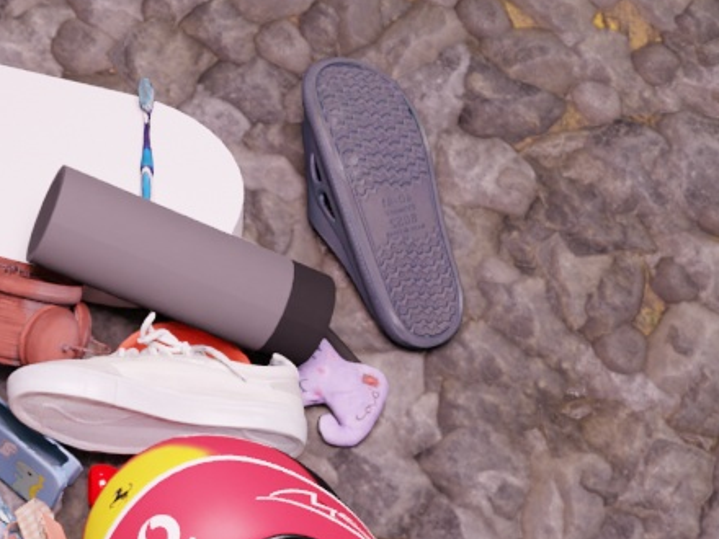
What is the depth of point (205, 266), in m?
1.172
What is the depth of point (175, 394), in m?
1.138
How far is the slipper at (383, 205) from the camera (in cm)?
133.3
